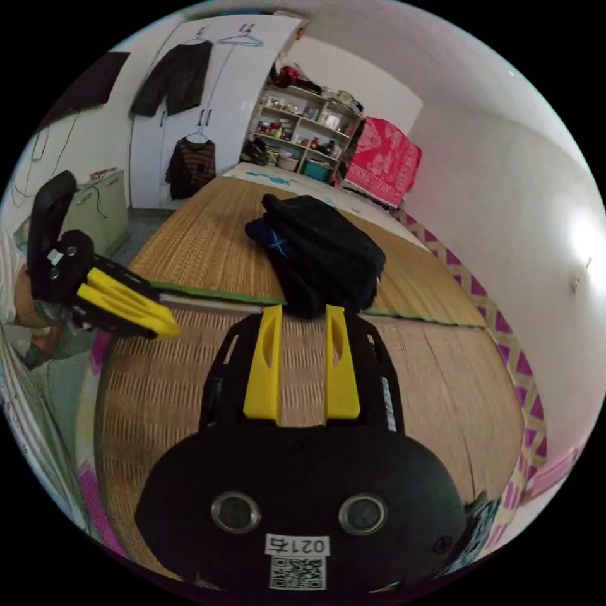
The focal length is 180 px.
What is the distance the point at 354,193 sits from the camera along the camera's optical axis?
6.378 feet

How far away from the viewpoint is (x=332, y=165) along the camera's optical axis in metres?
1.87

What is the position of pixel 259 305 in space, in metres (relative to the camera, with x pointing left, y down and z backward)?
(0.105, -0.009, -0.414)

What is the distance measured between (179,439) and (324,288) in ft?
1.48

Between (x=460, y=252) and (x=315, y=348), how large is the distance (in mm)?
1942

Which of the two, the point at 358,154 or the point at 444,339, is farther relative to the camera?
the point at 358,154

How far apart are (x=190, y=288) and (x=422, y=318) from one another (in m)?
0.84

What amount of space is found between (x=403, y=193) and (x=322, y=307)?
247.2cm

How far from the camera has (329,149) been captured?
1.71 metres

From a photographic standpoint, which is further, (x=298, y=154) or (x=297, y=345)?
(x=298, y=154)

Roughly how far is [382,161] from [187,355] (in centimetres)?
259.6

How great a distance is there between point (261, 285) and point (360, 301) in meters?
0.27

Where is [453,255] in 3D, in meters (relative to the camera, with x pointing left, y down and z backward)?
(-1.556, -0.563, -1.414)

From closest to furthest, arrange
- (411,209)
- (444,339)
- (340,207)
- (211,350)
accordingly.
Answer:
1. (211,350)
2. (444,339)
3. (340,207)
4. (411,209)

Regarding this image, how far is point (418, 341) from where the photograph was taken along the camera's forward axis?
1.855 feet

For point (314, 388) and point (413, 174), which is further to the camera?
point (413, 174)

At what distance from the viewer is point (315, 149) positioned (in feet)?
5.62

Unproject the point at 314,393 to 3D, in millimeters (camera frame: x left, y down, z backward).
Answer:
(-22, 169, -335)

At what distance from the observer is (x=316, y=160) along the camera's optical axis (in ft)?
6.01

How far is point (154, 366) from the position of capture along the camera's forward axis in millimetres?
253

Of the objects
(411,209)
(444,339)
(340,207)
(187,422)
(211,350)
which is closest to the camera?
(187,422)

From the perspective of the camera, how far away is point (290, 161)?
1777 millimetres

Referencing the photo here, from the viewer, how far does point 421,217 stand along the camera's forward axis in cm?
173.9
